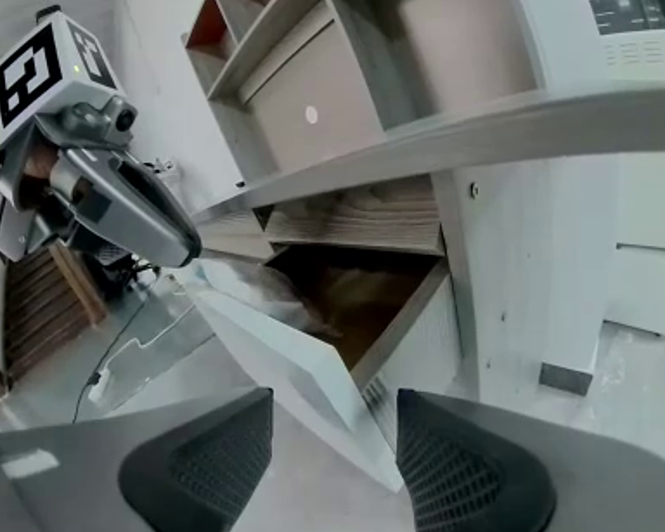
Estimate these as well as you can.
### The drawer at (359, 285) is how far from the camera, in inches? Digits only.
10.4

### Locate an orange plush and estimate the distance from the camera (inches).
no orange plush in view

